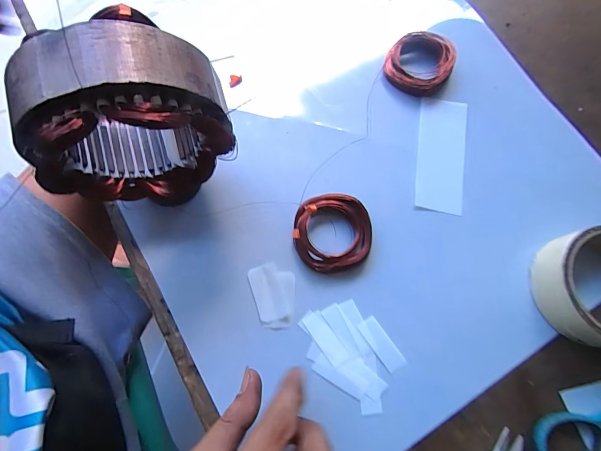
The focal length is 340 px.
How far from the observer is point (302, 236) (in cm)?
27.9

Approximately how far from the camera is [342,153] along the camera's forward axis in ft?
0.95

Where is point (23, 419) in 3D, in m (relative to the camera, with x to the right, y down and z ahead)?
(-0.228, 0.160, 0.283)

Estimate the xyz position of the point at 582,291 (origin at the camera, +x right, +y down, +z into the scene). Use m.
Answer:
(0.230, 0.054, 0.280)

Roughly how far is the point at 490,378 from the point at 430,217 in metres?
0.13

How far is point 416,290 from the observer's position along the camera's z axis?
11.18 inches

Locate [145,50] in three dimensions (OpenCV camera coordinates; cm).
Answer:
(-7.9, -9.0, 17.6)

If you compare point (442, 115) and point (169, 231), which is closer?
point (169, 231)

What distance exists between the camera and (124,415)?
0.41 meters

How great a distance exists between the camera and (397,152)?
12.02 inches

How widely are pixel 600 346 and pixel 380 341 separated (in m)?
0.17

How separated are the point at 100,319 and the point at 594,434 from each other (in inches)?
19.88

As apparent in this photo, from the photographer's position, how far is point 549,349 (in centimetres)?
27.1

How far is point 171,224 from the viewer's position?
11.24 inches

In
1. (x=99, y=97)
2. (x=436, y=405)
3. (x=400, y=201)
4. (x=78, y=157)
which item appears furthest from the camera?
(x=400, y=201)

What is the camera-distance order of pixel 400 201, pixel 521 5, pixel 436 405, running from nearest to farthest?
pixel 436 405, pixel 400 201, pixel 521 5

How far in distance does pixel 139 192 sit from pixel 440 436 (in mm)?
287

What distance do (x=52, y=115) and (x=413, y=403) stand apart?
0.29 metres

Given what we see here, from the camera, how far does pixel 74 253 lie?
43.2 centimetres

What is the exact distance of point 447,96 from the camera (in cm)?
33.1

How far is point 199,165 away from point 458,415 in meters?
0.27

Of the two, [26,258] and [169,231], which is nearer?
[169,231]

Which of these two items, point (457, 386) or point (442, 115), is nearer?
point (457, 386)
